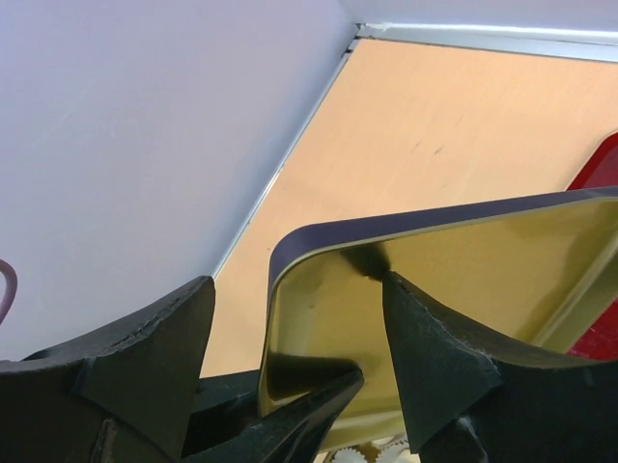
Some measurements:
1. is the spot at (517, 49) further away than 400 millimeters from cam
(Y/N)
Y.
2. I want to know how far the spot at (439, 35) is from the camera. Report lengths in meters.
Estimated at 0.574 meters.
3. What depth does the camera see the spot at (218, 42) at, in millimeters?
Looks like 562 millimeters.
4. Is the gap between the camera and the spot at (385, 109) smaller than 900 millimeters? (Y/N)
Y.
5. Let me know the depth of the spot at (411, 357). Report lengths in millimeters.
Roughly 108 millimeters.
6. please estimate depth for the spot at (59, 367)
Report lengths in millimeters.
It's about 61 millimeters away.
